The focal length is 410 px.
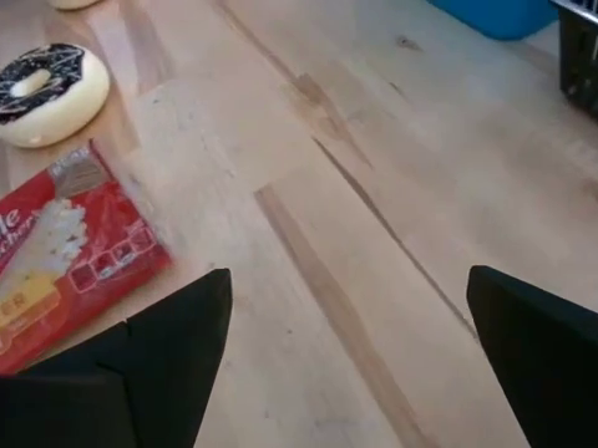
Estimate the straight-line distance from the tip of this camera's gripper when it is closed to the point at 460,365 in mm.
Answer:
67

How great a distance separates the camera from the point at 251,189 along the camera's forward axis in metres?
0.215

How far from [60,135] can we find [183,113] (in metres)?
0.081

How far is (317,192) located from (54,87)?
186mm

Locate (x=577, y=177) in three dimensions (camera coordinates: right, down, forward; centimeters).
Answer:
(12.3, -2.1, 17.0)

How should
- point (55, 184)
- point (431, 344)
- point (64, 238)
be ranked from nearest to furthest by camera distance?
point (431, 344) → point (64, 238) → point (55, 184)

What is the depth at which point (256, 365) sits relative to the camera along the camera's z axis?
16.7 cm

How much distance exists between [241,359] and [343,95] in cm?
15.4

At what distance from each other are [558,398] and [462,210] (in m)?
0.115

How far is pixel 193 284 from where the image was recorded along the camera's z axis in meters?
0.094

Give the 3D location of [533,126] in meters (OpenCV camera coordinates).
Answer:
(0.115, -0.048, 0.189)

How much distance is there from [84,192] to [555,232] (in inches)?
8.97

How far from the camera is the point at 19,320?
0.188 meters

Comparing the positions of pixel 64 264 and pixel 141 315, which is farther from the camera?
pixel 64 264

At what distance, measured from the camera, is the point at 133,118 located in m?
0.271

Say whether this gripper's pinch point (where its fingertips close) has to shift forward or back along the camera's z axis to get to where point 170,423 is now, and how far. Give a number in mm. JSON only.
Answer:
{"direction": "back", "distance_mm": 36}

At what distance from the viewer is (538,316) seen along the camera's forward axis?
7.6 cm

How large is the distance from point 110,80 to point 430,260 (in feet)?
0.867

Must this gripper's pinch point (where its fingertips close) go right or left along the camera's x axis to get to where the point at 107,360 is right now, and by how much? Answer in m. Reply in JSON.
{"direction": "left", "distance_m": 0.046}

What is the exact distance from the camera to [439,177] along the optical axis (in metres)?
0.189

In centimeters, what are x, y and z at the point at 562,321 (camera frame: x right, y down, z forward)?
(4.8, 1.8, 7.1)

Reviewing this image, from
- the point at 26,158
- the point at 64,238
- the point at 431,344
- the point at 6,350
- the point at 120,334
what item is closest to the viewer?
the point at 120,334

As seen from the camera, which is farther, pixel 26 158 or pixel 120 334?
pixel 26 158

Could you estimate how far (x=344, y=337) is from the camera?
0.163 m

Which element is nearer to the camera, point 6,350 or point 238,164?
point 6,350

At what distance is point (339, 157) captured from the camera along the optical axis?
0.210 meters

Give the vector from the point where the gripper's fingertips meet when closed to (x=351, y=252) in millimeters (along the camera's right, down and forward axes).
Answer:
(7, -5, 73)
